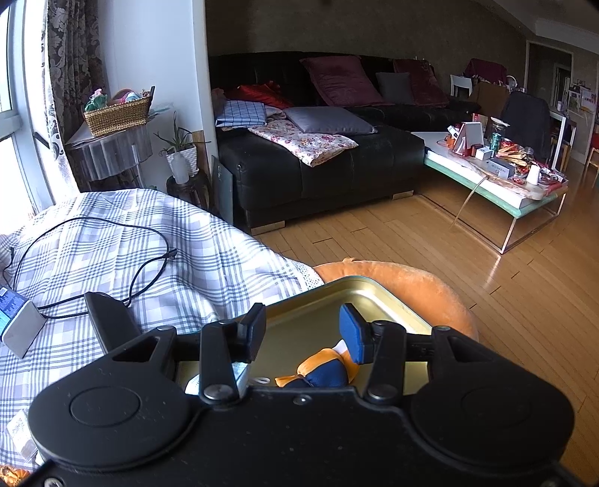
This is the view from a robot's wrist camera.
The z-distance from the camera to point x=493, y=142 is 118.4 centimeters.
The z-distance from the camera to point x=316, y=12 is 201.9 centimeters.
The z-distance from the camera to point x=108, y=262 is 45.9 centimeters.
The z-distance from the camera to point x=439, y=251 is 111.3 centimeters.
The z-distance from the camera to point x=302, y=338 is 34.9 centimeters.
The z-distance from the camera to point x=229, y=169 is 110.1 centimeters.
